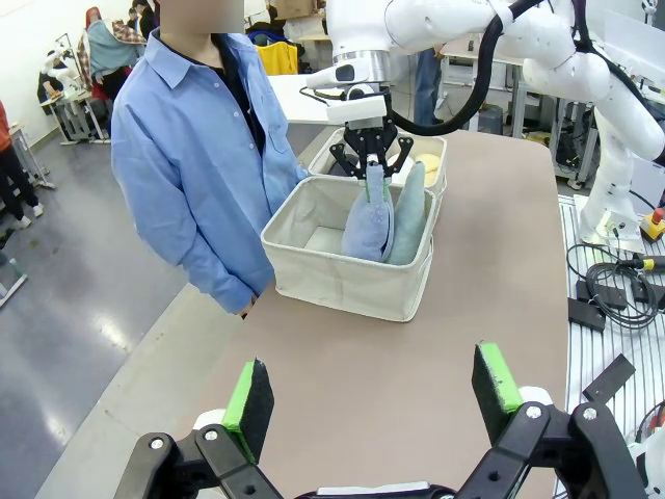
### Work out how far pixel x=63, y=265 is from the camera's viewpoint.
2.35 metres or so.

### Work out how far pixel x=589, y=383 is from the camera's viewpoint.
0.64 metres or so.

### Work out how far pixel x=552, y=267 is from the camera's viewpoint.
0.70 metres or so.

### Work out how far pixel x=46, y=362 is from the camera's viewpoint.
1.73 metres or so.

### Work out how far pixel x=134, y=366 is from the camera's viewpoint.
1.66 metres or so.

